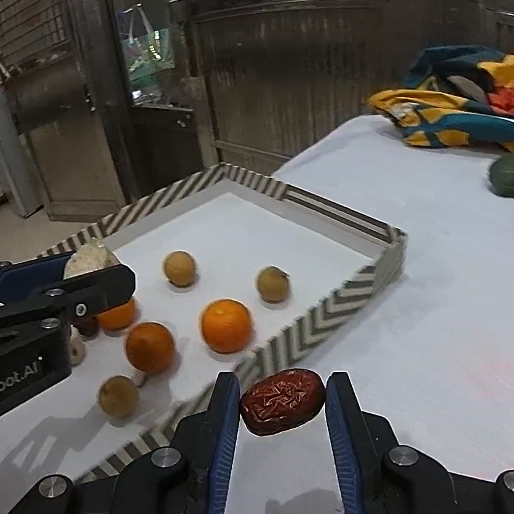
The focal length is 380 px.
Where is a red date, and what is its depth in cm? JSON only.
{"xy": [284, 400], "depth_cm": 11.6}
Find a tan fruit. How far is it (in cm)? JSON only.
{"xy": [273, 281], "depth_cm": 25.9}
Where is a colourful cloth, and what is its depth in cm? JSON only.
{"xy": [458, 100], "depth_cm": 43.8}
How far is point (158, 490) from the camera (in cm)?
6.7
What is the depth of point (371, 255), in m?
0.297
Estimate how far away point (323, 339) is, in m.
0.239
